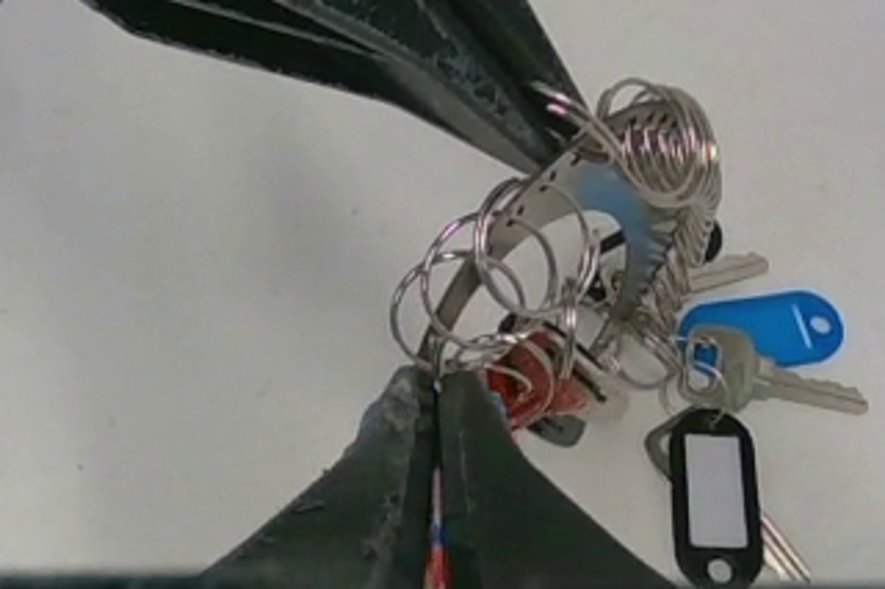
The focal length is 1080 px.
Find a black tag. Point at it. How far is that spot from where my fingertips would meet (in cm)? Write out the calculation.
Where the fingertips would meet: at (438, 395), depth ≈ 14.9 cm
Black tag: at (717, 535), depth ≈ 27.3 cm
Forward = object depth - fingertip depth = 27.3 - 14.9 = 12.4 cm
Right of the fingertips ≈ 7.0 cm
Down from the fingertips ≈ 5.0 cm
Distance = √(forward² + right² + down²) = √(12.4² + 7.0² + 5.0²) = 15.1 cm
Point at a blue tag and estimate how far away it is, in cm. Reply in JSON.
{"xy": [792, 327], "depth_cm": 30.7}
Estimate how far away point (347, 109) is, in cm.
34.5
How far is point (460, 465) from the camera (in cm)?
10.7
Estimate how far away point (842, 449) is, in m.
0.289
